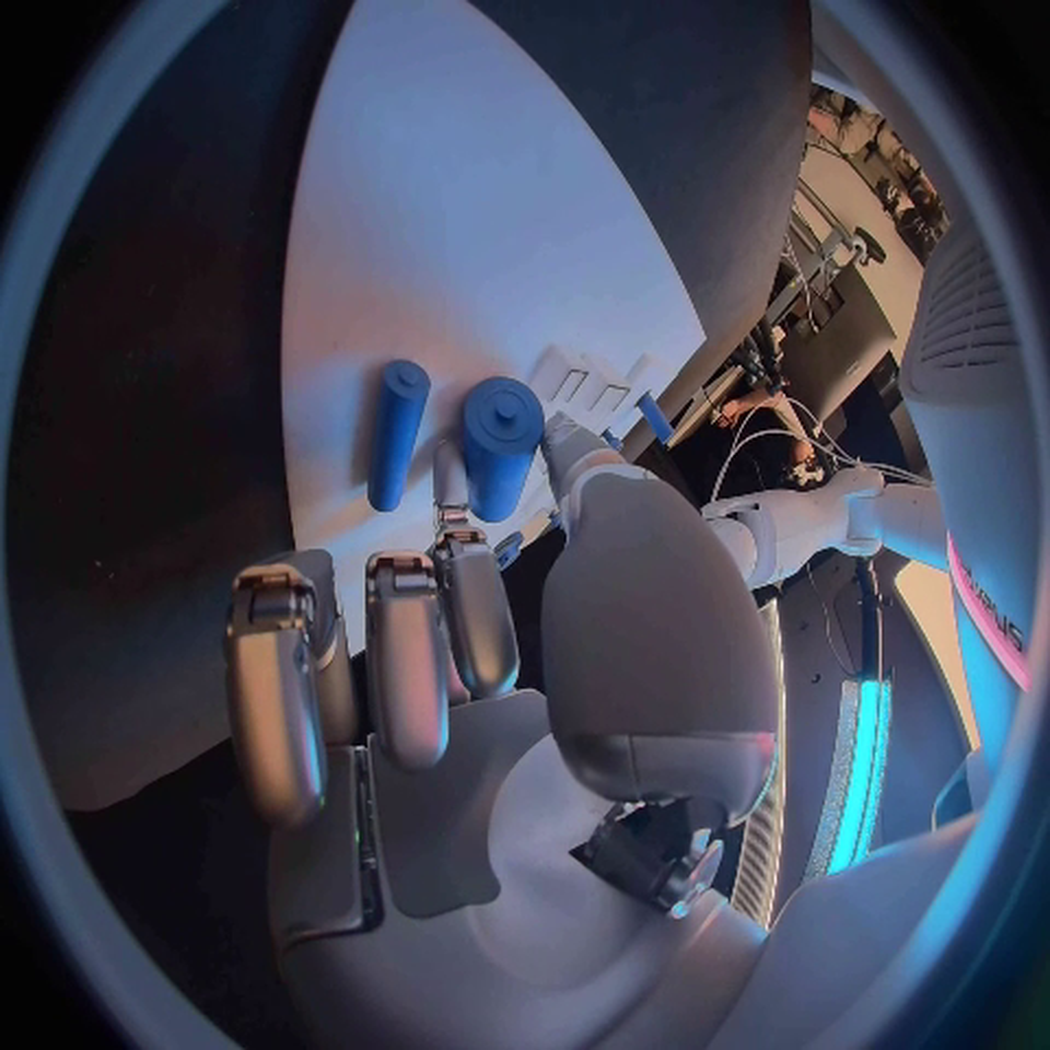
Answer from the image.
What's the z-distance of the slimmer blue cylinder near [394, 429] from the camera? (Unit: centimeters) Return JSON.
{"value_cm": 8.1}
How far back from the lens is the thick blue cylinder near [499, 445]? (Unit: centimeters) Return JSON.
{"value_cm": 11.9}
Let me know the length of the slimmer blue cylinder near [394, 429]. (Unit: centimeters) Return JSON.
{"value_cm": 4.8}
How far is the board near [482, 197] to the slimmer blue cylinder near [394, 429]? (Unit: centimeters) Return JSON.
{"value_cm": 5.7}
